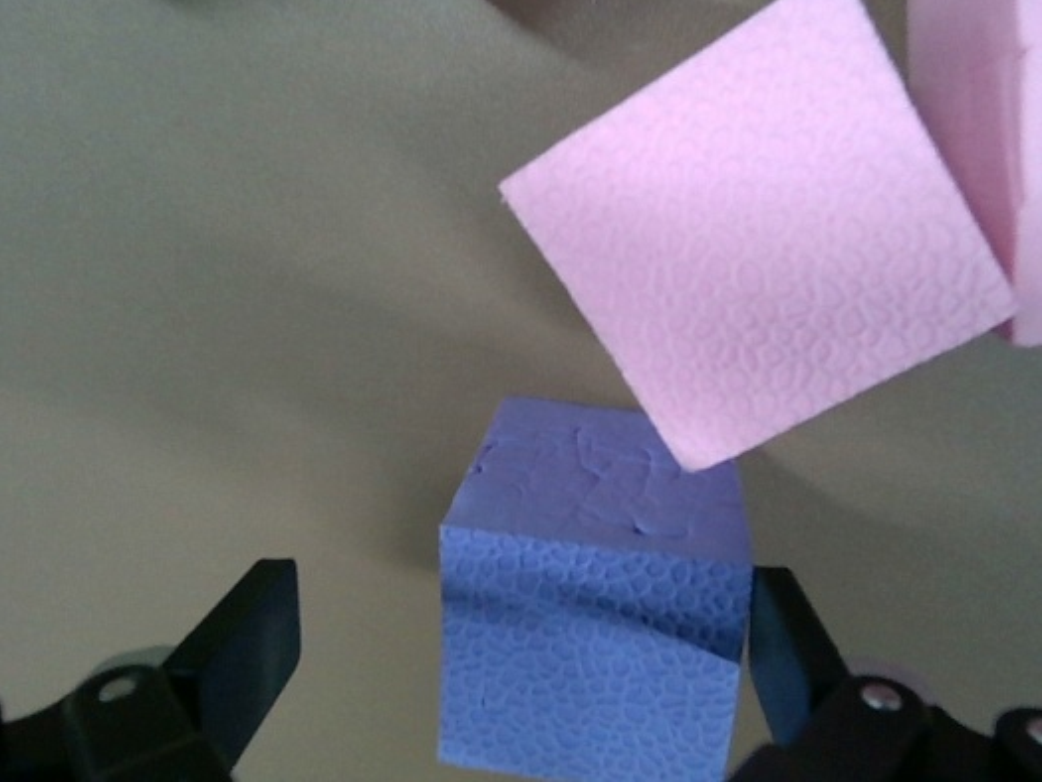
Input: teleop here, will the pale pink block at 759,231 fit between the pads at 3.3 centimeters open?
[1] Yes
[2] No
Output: 2
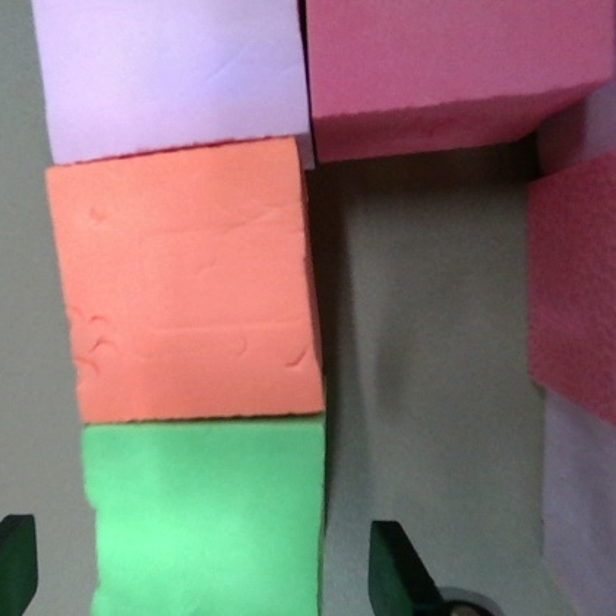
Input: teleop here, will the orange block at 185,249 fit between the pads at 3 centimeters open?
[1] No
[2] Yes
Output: 1
